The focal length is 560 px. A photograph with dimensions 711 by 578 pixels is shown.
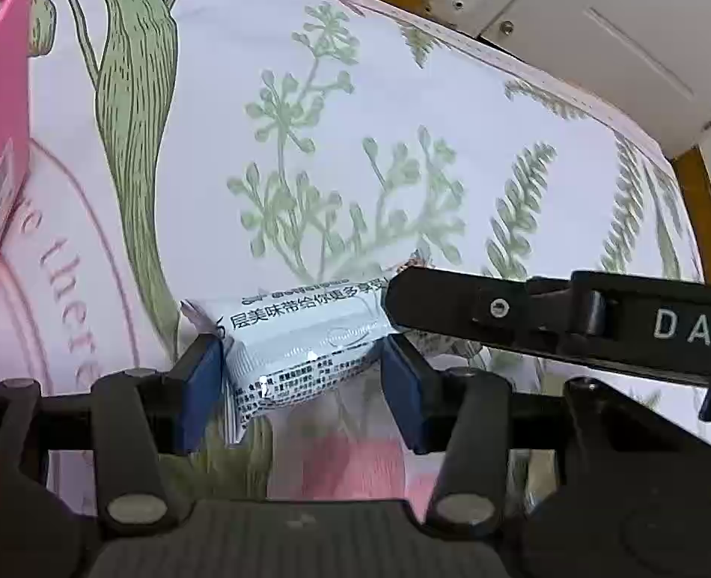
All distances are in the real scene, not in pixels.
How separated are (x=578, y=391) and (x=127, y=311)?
15.8 cm

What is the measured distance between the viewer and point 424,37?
35.6cm

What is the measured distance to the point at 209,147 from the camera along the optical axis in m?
0.24

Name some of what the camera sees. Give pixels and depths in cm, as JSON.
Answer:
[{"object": "white snack bar wrapper", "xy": [301, 347], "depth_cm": 14.8}]

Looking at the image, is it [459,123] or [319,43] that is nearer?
[319,43]

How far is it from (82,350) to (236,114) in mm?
132

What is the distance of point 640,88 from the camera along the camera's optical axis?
51.24 inches

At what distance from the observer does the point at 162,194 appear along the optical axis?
0.22 metres

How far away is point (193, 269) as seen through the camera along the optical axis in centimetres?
21.5

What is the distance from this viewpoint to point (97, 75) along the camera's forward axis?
0.22 meters

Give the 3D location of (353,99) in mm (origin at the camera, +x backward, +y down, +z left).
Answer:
(-293, -103, 0)

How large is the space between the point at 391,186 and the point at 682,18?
4.119 feet

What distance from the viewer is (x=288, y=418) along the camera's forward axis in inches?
8.23

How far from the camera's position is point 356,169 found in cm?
27.6

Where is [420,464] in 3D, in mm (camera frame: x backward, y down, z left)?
(-238, 78, -30)

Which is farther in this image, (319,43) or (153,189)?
(319,43)

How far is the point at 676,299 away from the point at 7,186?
191 millimetres

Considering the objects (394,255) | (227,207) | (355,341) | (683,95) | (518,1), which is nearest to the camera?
(355,341)
